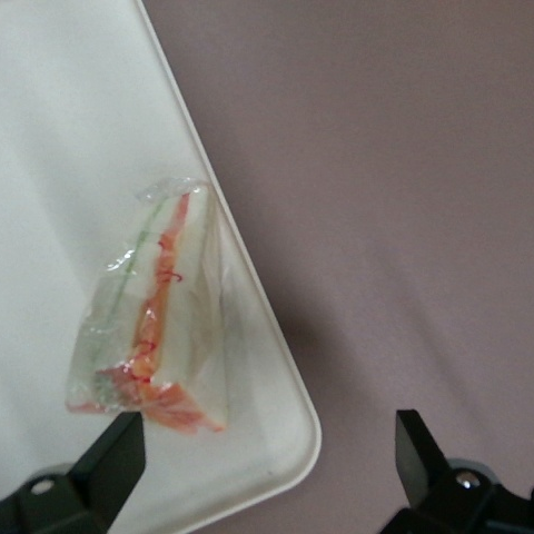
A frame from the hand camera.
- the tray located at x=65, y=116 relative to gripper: 15 centimetres left; 14 centimetres up; 14 centimetres forward.
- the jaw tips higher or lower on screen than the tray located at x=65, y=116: Lower.
